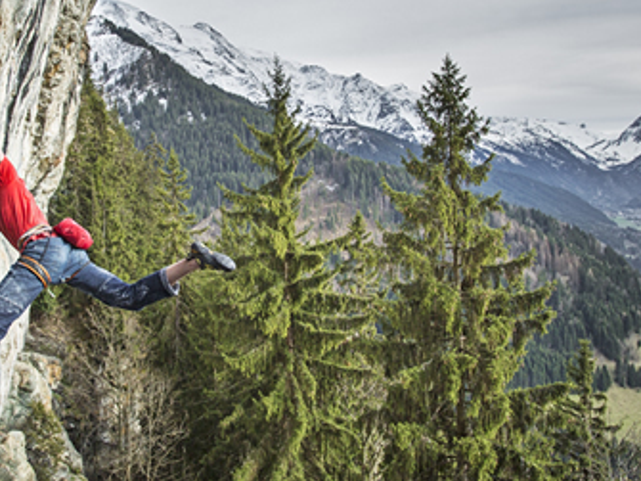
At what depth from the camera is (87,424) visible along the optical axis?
2083 centimetres

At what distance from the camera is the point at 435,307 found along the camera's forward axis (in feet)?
42.6

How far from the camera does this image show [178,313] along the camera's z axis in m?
22.1

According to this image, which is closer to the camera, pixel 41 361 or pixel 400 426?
pixel 400 426

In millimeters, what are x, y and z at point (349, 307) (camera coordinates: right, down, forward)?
(596, 1502, 14355)

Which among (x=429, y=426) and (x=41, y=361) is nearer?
(x=429, y=426)

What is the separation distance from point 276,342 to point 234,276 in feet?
6.34

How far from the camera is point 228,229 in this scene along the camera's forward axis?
64.0 ft

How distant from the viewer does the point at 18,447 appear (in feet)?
42.9

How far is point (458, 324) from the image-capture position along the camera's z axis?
42.6 ft

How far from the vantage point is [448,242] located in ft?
44.1

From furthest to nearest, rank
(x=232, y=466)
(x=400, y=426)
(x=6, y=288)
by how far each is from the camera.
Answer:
1. (x=232, y=466)
2. (x=400, y=426)
3. (x=6, y=288)

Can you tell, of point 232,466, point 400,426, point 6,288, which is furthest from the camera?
point 232,466

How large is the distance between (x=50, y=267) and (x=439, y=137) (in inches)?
395

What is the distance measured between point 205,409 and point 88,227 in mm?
9985

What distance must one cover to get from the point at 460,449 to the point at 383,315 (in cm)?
301

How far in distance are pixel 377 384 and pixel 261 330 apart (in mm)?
4175

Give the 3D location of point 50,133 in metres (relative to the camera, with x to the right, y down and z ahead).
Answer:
(-6.40, -2.53, 13.69)

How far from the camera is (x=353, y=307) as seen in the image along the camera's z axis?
567 inches

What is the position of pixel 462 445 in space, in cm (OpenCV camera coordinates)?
(268, 394, 1264)

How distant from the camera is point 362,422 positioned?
14.5 metres

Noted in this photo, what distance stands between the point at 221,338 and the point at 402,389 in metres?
4.46

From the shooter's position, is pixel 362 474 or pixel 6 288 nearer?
pixel 6 288
